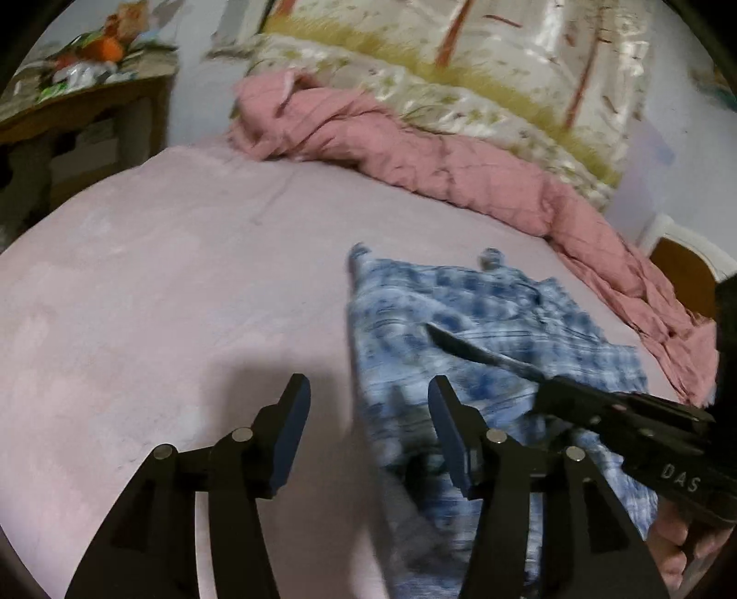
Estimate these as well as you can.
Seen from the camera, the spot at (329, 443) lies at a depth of 16.5cm.
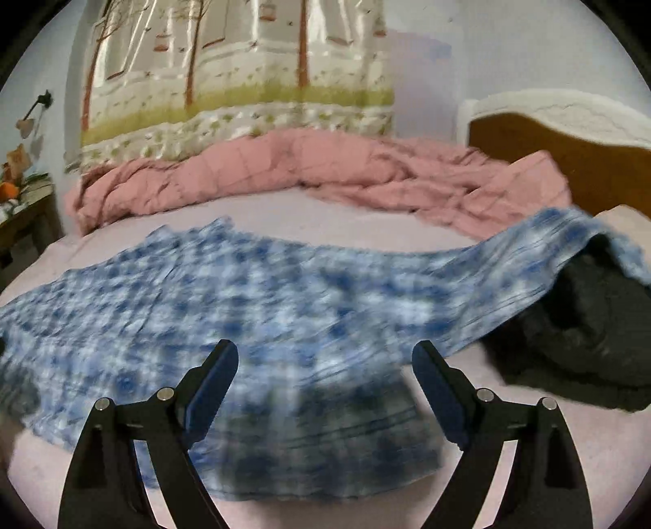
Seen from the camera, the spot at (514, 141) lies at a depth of 71.2cm.
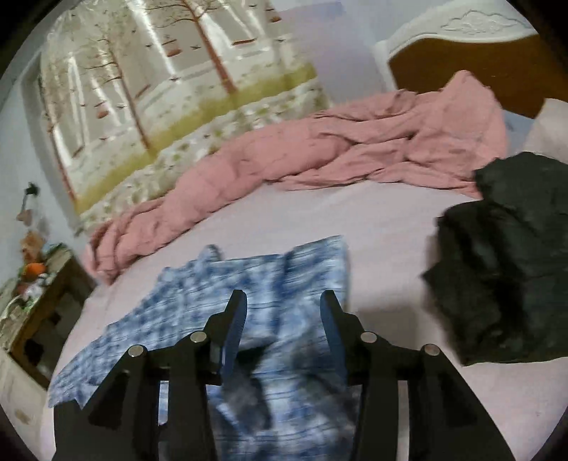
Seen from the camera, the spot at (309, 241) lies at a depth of 40.4cm.
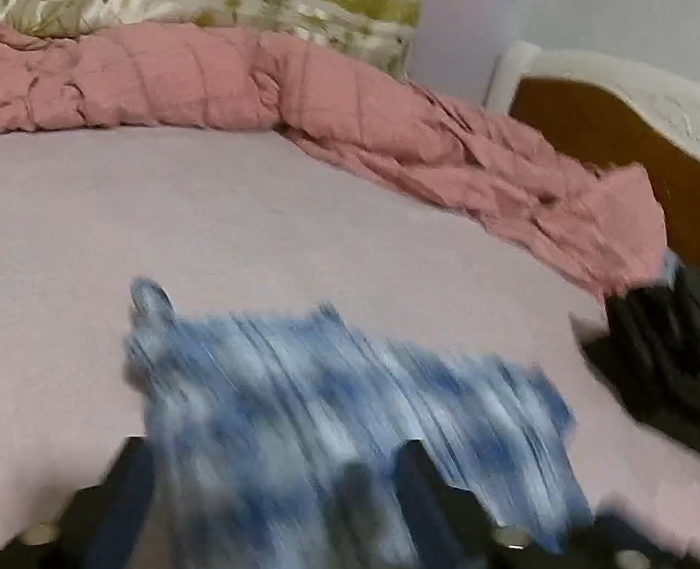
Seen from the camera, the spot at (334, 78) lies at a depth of 78.5cm.
